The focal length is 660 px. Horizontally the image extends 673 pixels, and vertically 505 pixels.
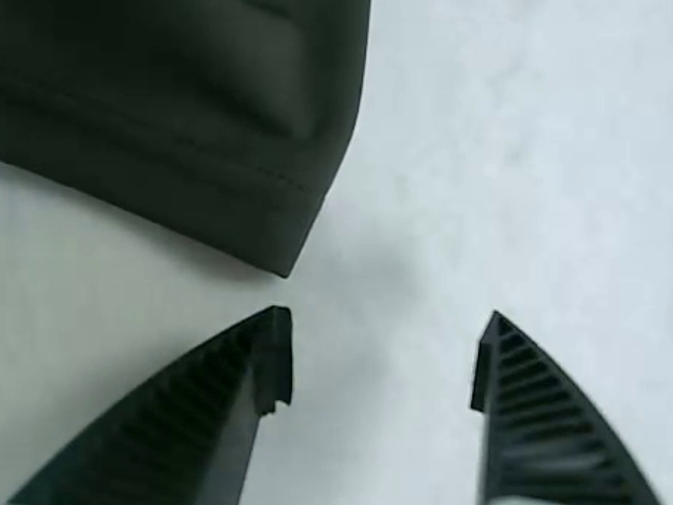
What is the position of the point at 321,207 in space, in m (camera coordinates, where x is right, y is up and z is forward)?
(-0.004, 0.010, 0.151)

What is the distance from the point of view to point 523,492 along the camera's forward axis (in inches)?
3.19

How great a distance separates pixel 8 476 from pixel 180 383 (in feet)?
0.21

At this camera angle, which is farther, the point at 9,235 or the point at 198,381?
the point at 9,235

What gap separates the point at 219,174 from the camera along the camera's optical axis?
14.7 centimetres

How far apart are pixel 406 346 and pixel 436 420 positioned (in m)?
0.02

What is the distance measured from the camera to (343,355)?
0.486ft

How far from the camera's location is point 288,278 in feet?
0.49

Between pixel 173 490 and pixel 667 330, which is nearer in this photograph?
pixel 173 490

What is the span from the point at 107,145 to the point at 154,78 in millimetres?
18

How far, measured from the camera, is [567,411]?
0.10 meters

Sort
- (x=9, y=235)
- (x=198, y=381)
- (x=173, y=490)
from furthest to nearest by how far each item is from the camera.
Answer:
(x=9, y=235) → (x=198, y=381) → (x=173, y=490)

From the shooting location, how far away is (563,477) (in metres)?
0.08

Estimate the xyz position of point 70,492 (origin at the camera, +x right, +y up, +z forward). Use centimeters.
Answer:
(-3.2, -2.9, 8.0)

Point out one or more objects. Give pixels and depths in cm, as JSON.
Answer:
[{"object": "sleeve hem", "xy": [285, 228], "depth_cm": 14.8}]

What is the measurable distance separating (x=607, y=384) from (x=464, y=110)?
0.232 ft

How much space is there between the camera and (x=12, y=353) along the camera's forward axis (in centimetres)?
14.2

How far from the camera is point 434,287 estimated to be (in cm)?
15.1
